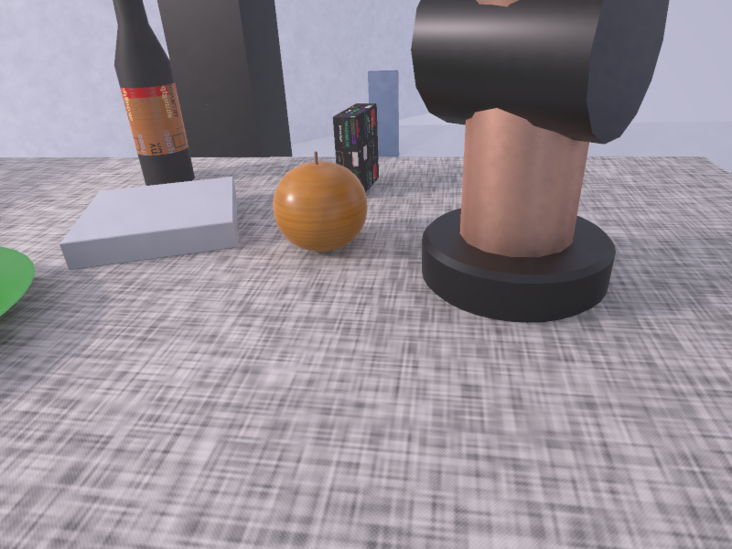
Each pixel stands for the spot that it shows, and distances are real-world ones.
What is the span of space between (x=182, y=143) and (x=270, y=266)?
0.287m

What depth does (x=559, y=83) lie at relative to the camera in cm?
24.9

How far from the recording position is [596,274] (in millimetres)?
308

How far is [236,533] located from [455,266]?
0.197 m

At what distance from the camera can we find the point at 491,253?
328mm

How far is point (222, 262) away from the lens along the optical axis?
0.414 m

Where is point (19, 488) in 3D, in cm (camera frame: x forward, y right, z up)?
(22.1, -15.5, -9.6)

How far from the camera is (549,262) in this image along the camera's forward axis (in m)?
0.314

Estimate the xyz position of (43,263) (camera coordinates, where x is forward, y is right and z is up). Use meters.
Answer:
(0.427, -0.278, 0.009)

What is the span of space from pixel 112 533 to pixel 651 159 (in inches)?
26.36

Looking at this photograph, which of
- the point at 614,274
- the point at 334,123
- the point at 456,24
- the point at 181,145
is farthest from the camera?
the point at 181,145

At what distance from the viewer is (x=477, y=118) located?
11.91 inches

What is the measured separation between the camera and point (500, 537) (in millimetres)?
191

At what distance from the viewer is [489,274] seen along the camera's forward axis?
0.308 m

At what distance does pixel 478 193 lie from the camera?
321 mm

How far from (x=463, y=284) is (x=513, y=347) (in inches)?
2.01

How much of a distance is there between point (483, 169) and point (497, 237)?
0.045m

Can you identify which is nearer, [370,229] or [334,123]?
[370,229]

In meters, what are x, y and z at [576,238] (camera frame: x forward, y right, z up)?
(0.344, 0.147, 0.025)

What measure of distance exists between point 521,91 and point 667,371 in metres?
0.172

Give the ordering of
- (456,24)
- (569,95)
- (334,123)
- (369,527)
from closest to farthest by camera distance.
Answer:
(369,527) → (569,95) → (456,24) → (334,123)

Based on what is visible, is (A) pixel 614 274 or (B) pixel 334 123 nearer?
(A) pixel 614 274
